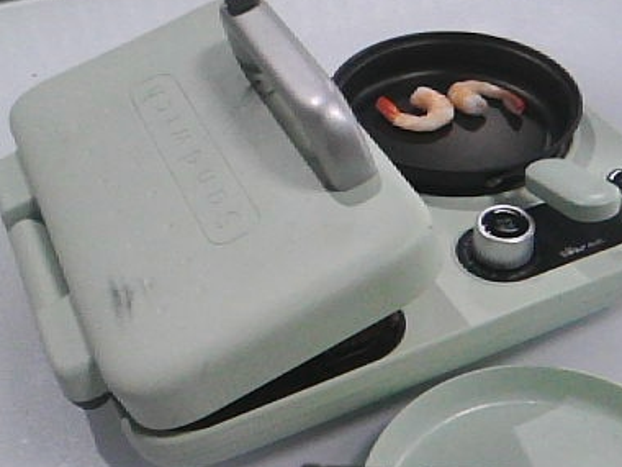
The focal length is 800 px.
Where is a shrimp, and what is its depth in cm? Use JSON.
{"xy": [468, 95], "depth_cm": 54.4}
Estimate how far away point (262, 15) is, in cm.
40.1
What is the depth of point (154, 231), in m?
0.383
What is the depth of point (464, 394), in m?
0.437
